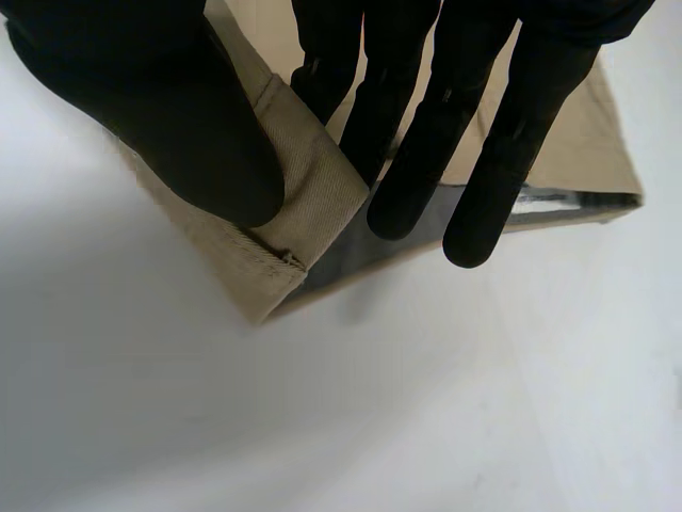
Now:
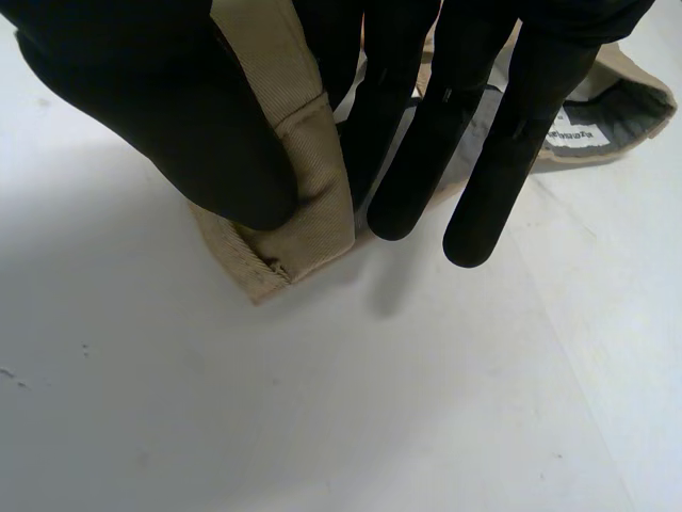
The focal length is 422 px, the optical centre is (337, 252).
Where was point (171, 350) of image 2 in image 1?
[164, 292]
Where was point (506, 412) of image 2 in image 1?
[443, 367]
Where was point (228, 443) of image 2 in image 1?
[205, 366]
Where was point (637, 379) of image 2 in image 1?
[571, 352]
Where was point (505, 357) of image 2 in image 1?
[448, 323]
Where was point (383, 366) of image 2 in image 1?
[338, 320]
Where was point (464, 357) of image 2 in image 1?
[410, 319]
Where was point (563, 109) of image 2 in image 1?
hidden
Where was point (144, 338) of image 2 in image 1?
[144, 281]
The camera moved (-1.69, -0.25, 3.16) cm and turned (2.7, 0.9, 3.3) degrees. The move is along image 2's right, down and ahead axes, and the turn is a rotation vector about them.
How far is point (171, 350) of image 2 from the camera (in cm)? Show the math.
Same point in image 1: (164, 292)
Lens distortion: small
Corrected for the turn = (164, 292) rotated by (-2.7, -0.9, -3.3) degrees = (158, 323)
Disparity in y = 323 − 350 = -27 px
Pixels from centre = 323 − 252 = 71 px
Depth = (focal length × move down − pixels from centre × move ahead) ÷ disparity = (422 × (-0.25) − 71 × 3.16) ÷ (-27) = (-105.5 − 224.36) ÷ (-27) = -329.86 ÷ (-27) = 12.2 cm
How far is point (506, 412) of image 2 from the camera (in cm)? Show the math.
Same point in image 1: (443, 367)
Lens distortion: small
Corrected for the turn = (443, 367) rotated by (-2.7, -0.9, -3.3) degrees = (444, 382)
Disparity in x = 444 − 506 = -62 px
Pixels from centre = 444 − 337 = 107 px
Depth = (focal length × move right − pixels from centre × move ahead) ÷ disparity = (422 × (-1.69) − 107 × 3.16) ÷ (-62) = (-713.18 − 338.12) ÷ (-62) = -1051.3 ÷ (-62) = 17.0 cm
